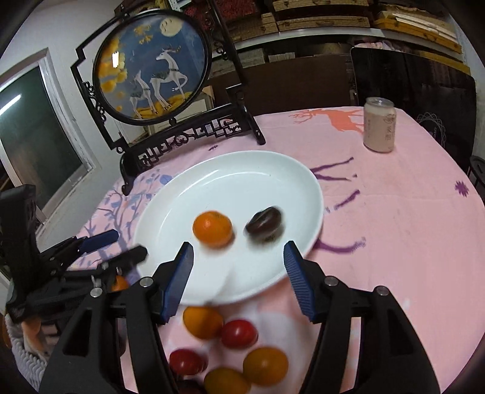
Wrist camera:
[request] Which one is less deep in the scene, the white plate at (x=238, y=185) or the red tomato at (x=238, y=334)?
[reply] That would be the red tomato.
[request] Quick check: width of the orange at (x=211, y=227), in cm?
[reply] Somewhere near 4.7 centimetres.
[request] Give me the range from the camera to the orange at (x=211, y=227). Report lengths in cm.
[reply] It's about 20.1 centimetres away.
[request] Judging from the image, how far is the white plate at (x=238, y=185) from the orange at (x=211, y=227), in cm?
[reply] Around 11.4 centimetres, point to point.
